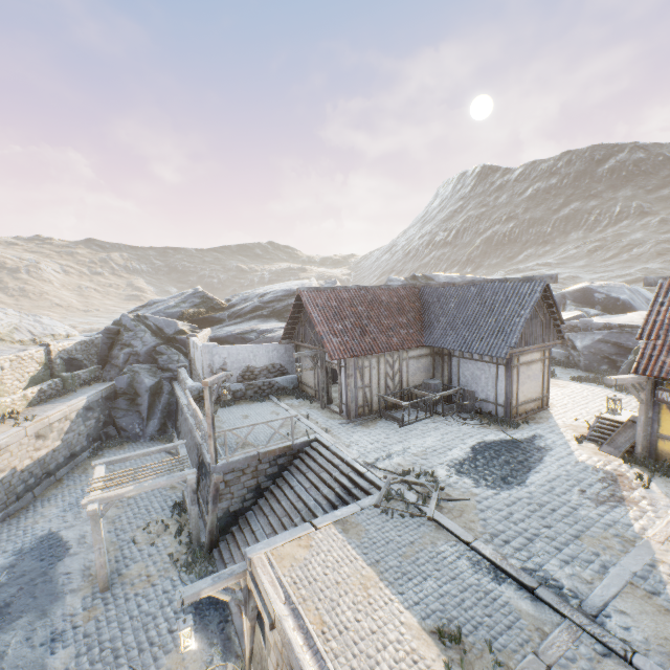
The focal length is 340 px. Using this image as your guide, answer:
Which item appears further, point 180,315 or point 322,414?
point 180,315

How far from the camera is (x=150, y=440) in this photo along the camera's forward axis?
70.7ft

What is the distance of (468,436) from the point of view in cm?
1310

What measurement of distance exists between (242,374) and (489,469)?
43.8ft

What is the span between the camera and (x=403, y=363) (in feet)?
53.6

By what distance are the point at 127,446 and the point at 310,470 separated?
1494 centimetres

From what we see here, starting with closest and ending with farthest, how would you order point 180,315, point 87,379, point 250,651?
point 250,651
point 87,379
point 180,315

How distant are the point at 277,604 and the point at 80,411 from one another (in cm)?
1910

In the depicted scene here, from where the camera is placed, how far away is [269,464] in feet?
41.7

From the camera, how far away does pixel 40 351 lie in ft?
69.0

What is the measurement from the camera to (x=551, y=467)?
34.9 ft

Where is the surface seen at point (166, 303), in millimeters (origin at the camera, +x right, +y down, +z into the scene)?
(-16473, -3130, 32844)

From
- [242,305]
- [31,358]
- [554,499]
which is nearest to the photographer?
[554,499]

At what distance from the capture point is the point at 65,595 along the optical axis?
10.5m

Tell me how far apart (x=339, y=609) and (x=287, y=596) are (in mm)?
1037

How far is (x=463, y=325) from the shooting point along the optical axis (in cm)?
1569

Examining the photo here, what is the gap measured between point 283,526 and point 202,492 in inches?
172

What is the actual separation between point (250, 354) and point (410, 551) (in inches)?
544

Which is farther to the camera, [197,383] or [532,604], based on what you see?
[197,383]

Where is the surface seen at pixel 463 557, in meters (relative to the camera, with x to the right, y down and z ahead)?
(2.79, 4.83, 7.28)

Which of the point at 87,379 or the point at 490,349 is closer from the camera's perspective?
the point at 490,349

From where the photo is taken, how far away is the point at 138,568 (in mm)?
11398

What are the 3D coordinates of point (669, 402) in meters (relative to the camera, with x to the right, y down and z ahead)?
(9.65, 1.95, 9.66)
